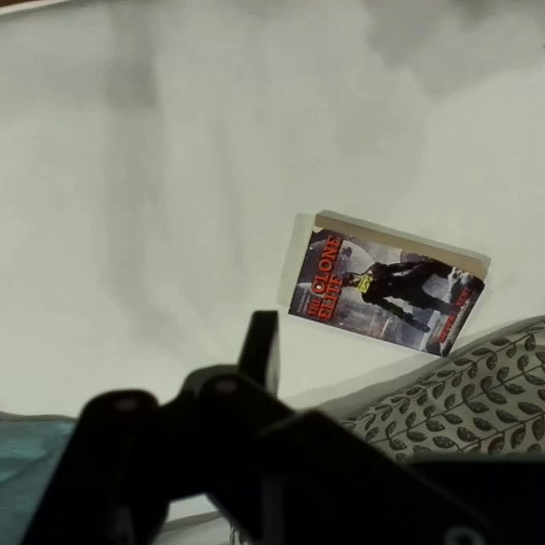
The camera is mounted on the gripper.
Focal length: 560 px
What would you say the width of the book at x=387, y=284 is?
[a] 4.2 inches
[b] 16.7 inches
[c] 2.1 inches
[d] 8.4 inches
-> [a]
